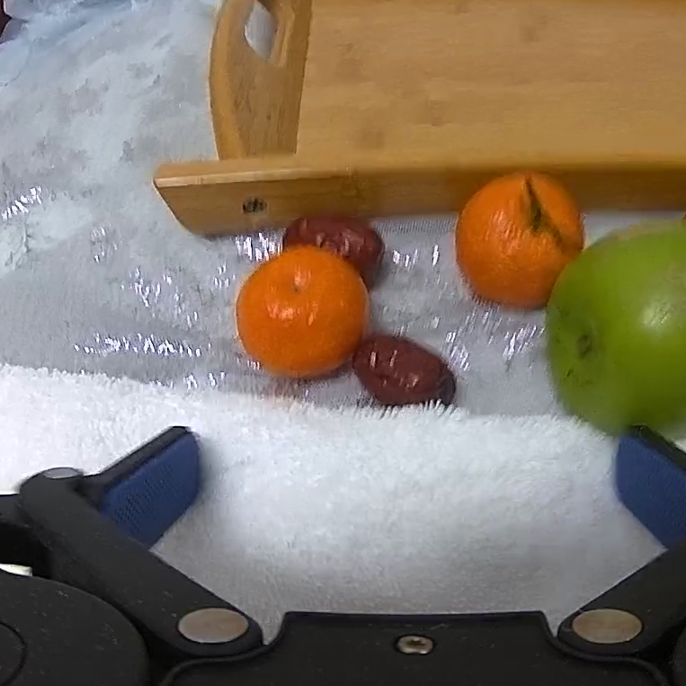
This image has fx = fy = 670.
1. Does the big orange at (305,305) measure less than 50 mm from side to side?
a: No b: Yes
b
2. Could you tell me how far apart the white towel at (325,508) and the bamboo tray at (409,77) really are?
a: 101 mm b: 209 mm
b
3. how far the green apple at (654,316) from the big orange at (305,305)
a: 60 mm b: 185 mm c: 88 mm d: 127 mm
c
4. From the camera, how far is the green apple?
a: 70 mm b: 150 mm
b
